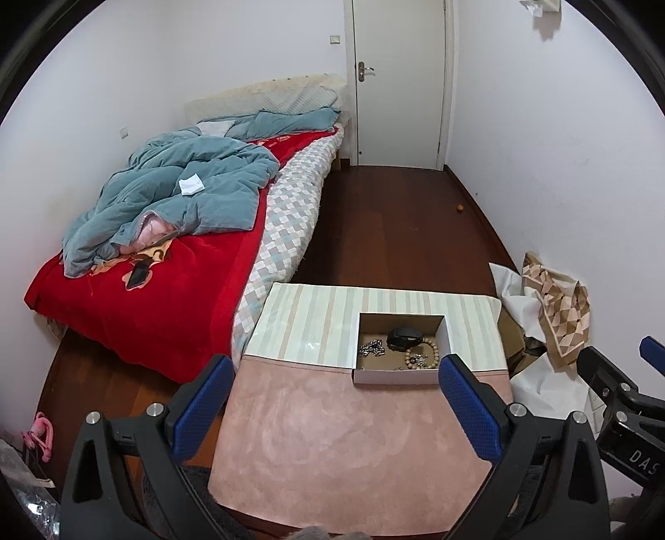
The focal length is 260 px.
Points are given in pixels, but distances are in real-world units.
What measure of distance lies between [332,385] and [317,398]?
4.0 centimetres

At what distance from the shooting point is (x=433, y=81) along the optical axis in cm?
161.5

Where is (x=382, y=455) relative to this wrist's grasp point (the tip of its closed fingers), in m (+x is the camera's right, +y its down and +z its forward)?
(0.085, 0.266, 0.232)

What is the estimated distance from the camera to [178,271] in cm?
61.8

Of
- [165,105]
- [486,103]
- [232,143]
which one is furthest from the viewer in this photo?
[165,105]

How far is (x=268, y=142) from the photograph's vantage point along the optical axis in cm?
150.9

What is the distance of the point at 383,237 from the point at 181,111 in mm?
2404

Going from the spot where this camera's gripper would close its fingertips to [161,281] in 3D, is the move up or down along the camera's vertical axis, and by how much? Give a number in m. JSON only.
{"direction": "up", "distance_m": 0.037}

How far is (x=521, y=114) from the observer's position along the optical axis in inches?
33.75

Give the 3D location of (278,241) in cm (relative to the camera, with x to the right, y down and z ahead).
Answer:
(-16.9, -12.2, 75.0)

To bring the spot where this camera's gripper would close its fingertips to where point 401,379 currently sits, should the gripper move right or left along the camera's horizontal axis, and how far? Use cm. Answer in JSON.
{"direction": "right", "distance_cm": 12.4}

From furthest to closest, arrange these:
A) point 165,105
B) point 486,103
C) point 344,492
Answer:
point 165,105, point 486,103, point 344,492

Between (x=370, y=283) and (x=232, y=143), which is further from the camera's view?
(x=370, y=283)

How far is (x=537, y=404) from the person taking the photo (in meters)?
0.596

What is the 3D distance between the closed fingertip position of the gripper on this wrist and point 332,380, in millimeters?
376

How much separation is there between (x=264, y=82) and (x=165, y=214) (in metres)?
1.809

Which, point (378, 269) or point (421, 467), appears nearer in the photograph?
point (421, 467)

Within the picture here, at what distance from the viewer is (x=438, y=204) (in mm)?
1813

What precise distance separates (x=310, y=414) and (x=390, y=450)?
0.163m

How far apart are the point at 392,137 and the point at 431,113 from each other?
1.542 ft

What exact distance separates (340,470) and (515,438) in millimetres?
405

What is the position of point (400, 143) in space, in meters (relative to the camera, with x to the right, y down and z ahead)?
(0.642, -1.333, 2.142)

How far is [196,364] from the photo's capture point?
565 millimetres

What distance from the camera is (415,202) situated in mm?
1820

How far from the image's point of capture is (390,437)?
0.386m

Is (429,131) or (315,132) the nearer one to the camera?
(315,132)

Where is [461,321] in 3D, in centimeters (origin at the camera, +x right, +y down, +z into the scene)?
(30.1, 9.4, 54.7)
